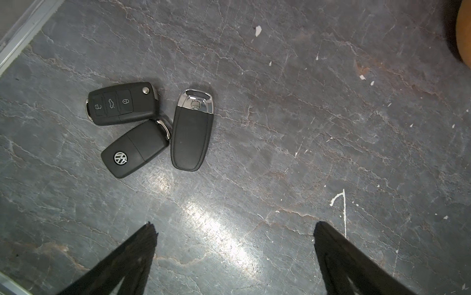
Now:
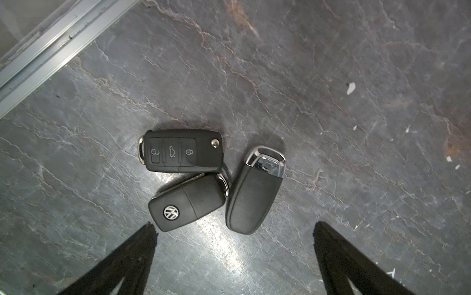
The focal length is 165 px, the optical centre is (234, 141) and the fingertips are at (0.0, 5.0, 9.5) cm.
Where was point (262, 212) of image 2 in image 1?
[201, 146]
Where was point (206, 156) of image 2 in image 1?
[140, 103]
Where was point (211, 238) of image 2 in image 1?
[167, 184]
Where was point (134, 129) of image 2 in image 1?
[82, 96]
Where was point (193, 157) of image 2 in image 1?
[130, 105]
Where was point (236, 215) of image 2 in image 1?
[178, 153]
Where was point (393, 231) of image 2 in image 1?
[332, 153]
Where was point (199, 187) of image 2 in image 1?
[140, 131]
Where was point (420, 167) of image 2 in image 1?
[338, 89]
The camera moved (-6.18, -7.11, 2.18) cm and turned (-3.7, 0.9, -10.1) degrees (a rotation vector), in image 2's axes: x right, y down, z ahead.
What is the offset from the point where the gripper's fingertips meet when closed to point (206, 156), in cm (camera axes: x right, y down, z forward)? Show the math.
In image 1: (140, 103)
Lens distortion: small
Corrected for the turn = (140, 103) rotated by (3.7, -0.9, 10.1) degrees = (144, 75)
Parallax in y = 75 - 156 = -81 px
Pixels from centre = 75 - 141 = -66 px
Depth = (focal length · move down - pixels from centre · move ahead) / parallax = (165 · (-7.11) - (-66) · 2.18) / (-81) = (-1173.15 - (-143.88)) / (-81) = -1029.27 / (-81) = 12.7 cm
Right of the camera = (x - centre x) · depth / focal length = (206 - 234) · 12.7 / 165 = -2.2 cm
Down from the camera = (y - centre y) · depth / focal length = (156 - 141) · 12.7 / 165 = 1.2 cm
From the fingertips = (right, down, depth) - fingertips = (-2.2, 1.2, 12.7) - (0.0, 5.0, 9.5) = (-2.2, -3.8, 3.2) cm
If I closed now, would that point be between the fingertips? no
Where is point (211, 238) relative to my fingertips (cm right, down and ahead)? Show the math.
In image 1: (167, 184)
Lens distortion: small
Corrected for the turn = (167, 184) rotated by (3.7, -0.9, 10.1) degrees = (159, 161)
Parallax in y = 161 - 238 = -77 px
Pixels from centre = 161 - 141 = 20 px
Depth = (focal length · move down - pixels from centre · move ahead) / parallax = (165 · (-7.11) - 20 · 2.18) / (-77) = (-1173.15 - 43.6) / (-77) = -1216.75 / (-77) = 15.8 cm
Right of the camera ≈ -2.2 cm
Down from the camera ≈ 8.7 cm
From the fingertips = (right, down, depth) - fingertips = (-2.2, 8.7, 15.8) - (0.0, 5.0, 9.5) = (-2.2, 3.7, 6.3) cm
If I closed now, would that point be between the fingertips? no
